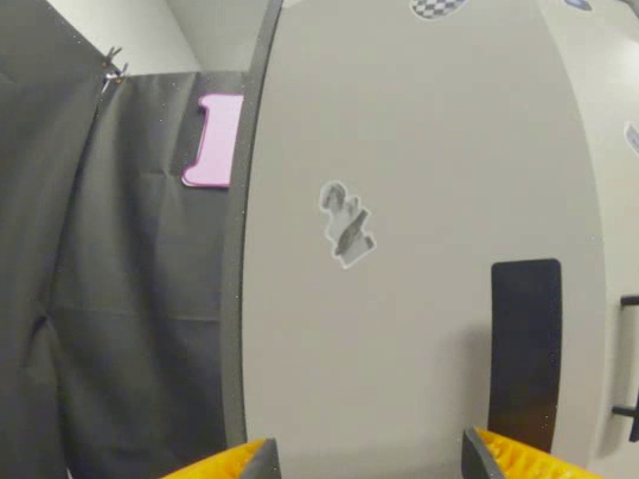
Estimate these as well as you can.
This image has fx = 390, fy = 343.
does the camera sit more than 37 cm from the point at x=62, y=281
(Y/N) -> Y
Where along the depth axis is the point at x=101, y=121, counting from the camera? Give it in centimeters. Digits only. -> 86.3
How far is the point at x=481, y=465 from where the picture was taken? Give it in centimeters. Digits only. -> 10.2
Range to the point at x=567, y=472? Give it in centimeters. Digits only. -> 8.0
